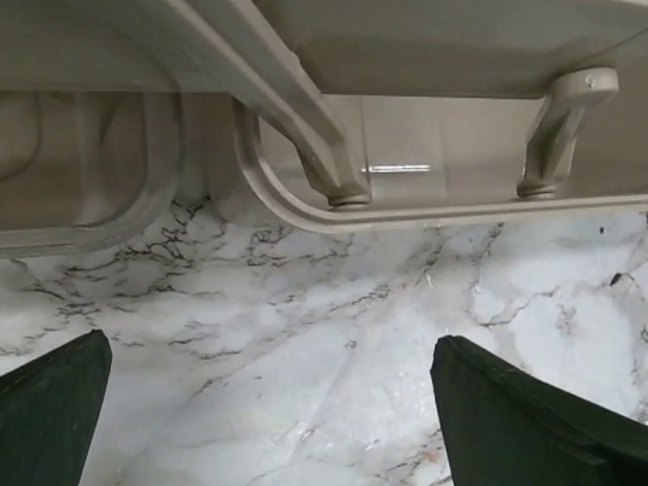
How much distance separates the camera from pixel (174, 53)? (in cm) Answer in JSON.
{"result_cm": 8.3}
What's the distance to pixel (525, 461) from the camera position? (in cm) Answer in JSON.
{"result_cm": 9.0}
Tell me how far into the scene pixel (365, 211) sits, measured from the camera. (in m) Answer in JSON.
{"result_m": 0.135}
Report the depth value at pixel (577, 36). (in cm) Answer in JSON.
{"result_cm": 10.0}
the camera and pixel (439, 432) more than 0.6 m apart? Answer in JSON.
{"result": false}
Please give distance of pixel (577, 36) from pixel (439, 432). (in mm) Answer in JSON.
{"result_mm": 206}
